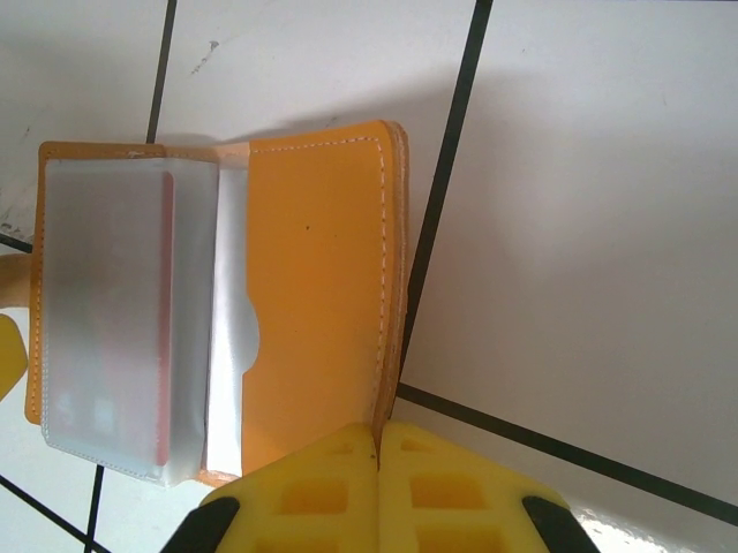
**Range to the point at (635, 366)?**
The depth is 97 millimeters.

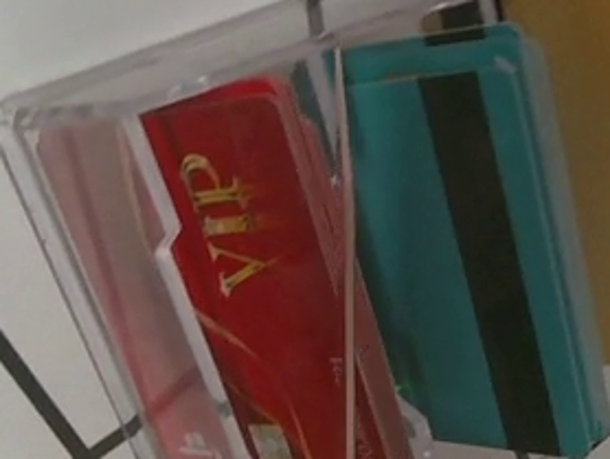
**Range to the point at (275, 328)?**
The depth is 168 millimeters.

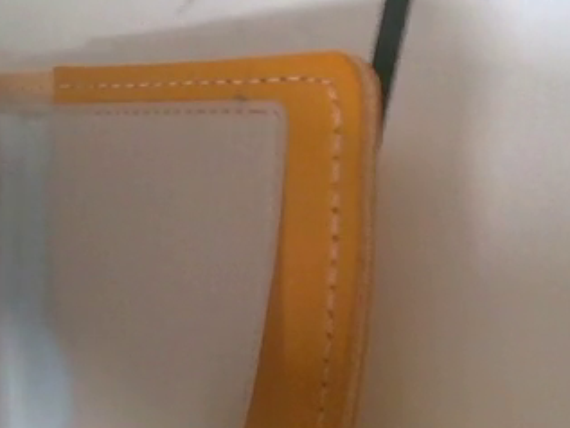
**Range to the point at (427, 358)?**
The depth is 98 millimeters.

